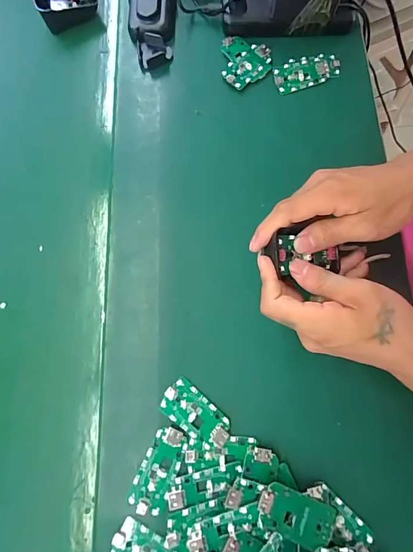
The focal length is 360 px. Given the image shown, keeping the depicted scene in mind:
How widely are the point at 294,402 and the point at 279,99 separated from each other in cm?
31.5

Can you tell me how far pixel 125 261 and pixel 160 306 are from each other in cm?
5.6

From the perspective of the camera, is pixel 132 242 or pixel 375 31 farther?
pixel 375 31

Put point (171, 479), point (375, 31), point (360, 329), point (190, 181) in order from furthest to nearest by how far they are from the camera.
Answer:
point (375, 31) → point (190, 181) → point (171, 479) → point (360, 329)

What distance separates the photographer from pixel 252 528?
320 millimetres

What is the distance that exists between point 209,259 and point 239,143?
0.429 feet

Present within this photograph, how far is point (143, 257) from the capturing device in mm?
361

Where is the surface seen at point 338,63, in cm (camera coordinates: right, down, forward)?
(15.7, -25.2, 38.0)

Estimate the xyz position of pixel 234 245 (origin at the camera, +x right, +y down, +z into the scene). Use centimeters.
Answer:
(3.0, -3.6, 37.4)

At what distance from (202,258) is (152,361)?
10.6 centimetres

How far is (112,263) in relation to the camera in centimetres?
36.5

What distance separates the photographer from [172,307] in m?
0.360

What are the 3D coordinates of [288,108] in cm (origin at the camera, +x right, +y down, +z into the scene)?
(9.4, -19.3, 38.0)

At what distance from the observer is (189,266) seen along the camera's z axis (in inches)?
14.50

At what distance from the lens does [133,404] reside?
0.340 m

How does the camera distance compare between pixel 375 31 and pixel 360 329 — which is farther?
pixel 375 31

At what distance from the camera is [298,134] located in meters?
0.375

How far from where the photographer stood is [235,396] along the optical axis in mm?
344

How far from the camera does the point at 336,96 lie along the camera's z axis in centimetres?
37.8

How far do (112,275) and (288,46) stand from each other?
1.076 feet

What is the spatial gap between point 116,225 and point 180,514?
253 millimetres

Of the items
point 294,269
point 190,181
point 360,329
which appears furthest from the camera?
point 190,181

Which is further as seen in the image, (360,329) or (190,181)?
(190,181)
